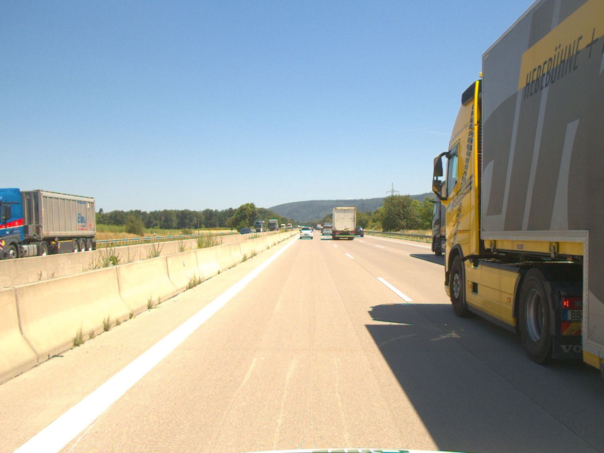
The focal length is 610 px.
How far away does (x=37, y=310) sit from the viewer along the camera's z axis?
728 cm

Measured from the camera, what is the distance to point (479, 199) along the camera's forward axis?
30.7 feet

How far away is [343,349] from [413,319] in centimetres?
278

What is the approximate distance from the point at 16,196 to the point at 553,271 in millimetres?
32558

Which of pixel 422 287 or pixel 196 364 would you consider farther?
pixel 422 287

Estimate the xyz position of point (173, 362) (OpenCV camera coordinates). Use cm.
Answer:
(-143, 145, 687)

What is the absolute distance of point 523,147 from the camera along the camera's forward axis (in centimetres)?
745

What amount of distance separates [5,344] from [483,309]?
6516 millimetres

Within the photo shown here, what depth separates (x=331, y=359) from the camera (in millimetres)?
7075

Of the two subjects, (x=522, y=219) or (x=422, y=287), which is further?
(x=422, y=287)

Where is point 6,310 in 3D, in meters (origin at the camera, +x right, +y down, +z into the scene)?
(-3.11, 0.84, 6.59)

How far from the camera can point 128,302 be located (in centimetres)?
1044

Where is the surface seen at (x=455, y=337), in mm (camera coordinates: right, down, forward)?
(2142, 1478, 8425)

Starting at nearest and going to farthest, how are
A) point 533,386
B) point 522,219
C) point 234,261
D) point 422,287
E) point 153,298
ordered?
point 533,386 < point 522,219 < point 153,298 < point 422,287 < point 234,261

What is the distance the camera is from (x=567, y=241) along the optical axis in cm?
620

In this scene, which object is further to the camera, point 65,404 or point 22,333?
point 22,333

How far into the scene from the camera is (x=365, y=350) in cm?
762

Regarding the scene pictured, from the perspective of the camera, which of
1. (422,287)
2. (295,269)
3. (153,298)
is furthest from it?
(295,269)

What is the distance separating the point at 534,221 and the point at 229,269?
1544cm

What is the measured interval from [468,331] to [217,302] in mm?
5340

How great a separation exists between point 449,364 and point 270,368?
78.2 inches

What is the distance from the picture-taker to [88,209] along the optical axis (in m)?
44.6

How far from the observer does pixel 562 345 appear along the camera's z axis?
6.23 metres
